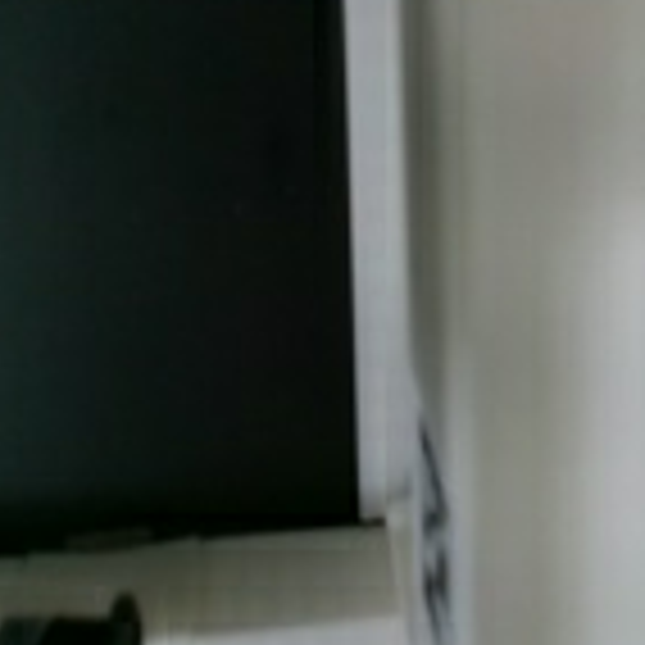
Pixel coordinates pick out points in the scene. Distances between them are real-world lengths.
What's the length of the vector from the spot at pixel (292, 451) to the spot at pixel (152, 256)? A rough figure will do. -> 6 cm
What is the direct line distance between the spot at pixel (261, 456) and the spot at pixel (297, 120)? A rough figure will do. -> 6 cm
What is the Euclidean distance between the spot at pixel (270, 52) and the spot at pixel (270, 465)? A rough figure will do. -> 8 cm
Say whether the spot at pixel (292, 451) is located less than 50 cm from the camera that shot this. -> yes
